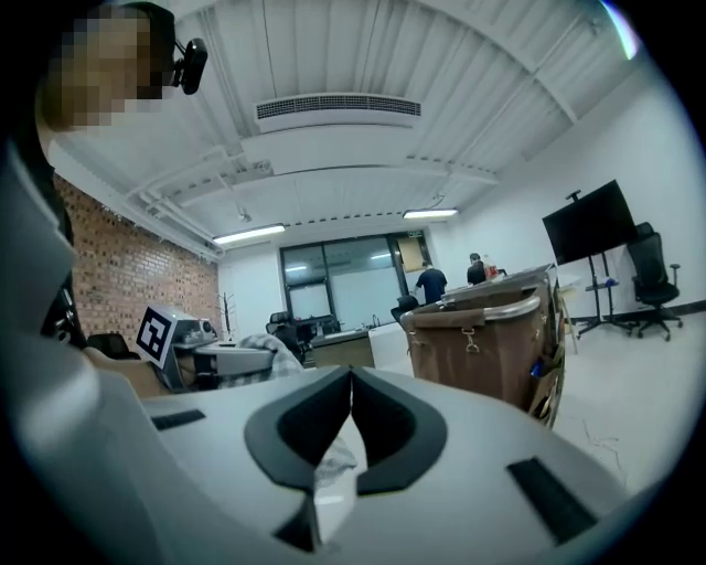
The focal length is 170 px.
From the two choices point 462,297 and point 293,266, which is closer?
point 462,297

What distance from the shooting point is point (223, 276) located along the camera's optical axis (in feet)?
9.90

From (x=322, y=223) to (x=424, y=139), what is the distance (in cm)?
238.6

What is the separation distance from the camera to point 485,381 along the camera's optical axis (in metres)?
0.29

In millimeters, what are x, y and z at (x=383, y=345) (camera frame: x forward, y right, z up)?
(2652, 508, -1094)

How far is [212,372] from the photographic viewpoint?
0.529 ft

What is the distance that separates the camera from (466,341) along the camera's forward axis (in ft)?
1.12

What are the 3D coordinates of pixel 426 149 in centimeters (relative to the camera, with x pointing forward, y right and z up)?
(183.7, 101.0, 180.2)

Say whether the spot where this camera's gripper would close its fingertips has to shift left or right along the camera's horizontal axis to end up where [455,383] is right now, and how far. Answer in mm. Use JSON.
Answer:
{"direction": "right", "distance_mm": 284}

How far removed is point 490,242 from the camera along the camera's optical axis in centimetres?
292.0

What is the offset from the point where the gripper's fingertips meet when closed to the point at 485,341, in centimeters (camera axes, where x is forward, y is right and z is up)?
(19.3, 30.1, -8.2)

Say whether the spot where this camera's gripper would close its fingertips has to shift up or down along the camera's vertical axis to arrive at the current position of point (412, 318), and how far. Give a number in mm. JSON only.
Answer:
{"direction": "down", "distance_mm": 64}

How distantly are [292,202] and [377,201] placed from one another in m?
1.56

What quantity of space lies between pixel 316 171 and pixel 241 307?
112.49 inches

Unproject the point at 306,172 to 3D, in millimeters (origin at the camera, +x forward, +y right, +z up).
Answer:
(1769, -563, 1301)

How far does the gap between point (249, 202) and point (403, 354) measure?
356.4 centimetres

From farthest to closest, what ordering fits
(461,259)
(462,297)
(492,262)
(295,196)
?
(461,259) > (295,196) > (492,262) > (462,297)

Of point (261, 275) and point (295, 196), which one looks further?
point (261, 275)

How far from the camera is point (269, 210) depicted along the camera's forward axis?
256.9cm

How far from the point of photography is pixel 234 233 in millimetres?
2331

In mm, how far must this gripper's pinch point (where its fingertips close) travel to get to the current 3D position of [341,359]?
2228

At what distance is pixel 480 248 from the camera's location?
3200 millimetres

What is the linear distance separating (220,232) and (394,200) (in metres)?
3.48

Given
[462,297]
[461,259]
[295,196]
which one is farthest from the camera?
[461,259]

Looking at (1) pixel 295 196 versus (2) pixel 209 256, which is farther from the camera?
(2) pixel 209 256

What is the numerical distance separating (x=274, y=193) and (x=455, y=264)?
3.98 meters

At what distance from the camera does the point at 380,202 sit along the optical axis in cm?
303.6
